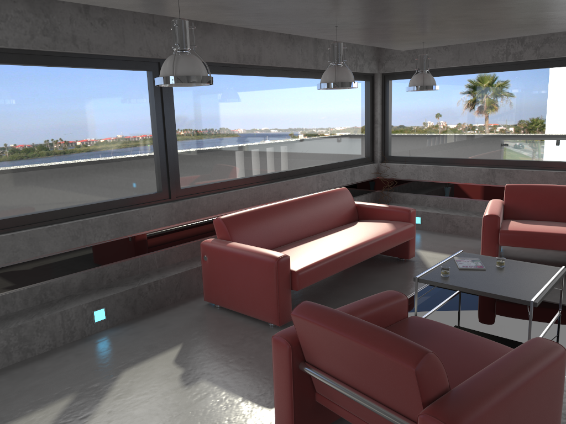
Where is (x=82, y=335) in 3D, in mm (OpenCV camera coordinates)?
(-1757, 1081, 4287)

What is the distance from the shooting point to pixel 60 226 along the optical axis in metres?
4.36

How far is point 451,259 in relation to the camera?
4.74 m

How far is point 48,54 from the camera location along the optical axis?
421 cm

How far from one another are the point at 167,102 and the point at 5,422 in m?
3.26

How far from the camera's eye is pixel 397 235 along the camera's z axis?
558cm

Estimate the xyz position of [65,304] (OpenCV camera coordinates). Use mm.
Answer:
(-1895, 807, 4271)

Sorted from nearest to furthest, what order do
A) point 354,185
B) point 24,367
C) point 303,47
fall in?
point 24,367 < point 303,47 < point 354,185

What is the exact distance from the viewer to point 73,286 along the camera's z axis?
4513mm

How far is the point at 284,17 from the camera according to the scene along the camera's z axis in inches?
158

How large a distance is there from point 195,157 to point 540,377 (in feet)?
13.8

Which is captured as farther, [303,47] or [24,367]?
[303,47]

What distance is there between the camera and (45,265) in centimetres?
430

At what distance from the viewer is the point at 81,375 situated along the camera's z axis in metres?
3.67

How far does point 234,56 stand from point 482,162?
13.4ft

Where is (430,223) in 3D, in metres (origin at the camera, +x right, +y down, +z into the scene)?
(2.27, 0.18, 7.54)

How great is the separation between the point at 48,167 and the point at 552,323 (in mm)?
4631

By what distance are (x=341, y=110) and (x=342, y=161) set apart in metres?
0.79

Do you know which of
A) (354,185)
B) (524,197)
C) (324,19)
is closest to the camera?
(324,19)

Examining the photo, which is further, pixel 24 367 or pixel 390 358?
pixel 24 367

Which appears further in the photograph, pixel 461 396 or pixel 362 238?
pixel 362 238

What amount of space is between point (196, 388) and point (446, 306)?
2547 mm

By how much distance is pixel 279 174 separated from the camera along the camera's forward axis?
666 cm
